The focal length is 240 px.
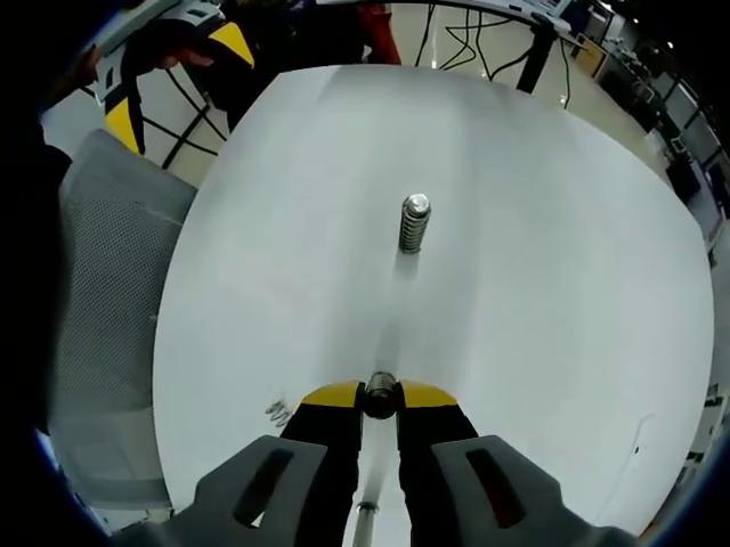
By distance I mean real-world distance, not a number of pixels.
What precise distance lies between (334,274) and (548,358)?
0.176 m

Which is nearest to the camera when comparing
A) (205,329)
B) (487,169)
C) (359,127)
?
(205,329)

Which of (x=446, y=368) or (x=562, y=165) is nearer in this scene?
(x=446, y=368)

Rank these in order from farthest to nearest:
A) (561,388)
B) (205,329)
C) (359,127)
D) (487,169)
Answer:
(359,127) → (487,169) → (205,329) → (561,388)

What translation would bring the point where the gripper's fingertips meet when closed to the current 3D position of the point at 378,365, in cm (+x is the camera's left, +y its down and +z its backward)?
(0.2, -0.5, -2.7)

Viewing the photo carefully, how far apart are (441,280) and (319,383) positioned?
11.0cm

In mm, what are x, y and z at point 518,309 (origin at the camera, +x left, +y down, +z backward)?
(-106, 23, -155)

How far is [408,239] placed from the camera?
14.8cm

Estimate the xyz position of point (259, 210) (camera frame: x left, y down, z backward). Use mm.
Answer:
(101, -60, -189)

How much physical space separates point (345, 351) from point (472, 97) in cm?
31.4

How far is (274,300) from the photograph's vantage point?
0.167 meters

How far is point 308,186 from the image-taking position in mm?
191

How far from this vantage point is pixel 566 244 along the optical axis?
6.51 inches

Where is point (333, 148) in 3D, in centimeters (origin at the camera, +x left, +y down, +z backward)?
(3.8, -12.2, -20.1)

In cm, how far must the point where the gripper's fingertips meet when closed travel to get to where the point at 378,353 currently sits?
3.1

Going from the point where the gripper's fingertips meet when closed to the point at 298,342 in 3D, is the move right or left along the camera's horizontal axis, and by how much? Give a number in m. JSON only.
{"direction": "left", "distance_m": 0.057}

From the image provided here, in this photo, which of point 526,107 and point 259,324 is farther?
point 526,107

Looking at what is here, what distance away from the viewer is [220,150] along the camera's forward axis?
0.219 meters

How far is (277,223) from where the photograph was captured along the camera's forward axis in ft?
0.603

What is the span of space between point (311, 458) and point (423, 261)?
5.63 inches

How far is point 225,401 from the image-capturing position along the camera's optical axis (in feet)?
0.488

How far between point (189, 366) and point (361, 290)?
0.555ft

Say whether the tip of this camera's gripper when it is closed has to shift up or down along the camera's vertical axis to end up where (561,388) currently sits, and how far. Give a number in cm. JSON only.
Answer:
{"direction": "down", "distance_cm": 2.7}

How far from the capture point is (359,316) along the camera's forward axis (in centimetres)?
16.1

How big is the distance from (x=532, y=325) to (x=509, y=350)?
1.08 inches

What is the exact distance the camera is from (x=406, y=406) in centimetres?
8.3

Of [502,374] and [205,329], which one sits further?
[205,329]
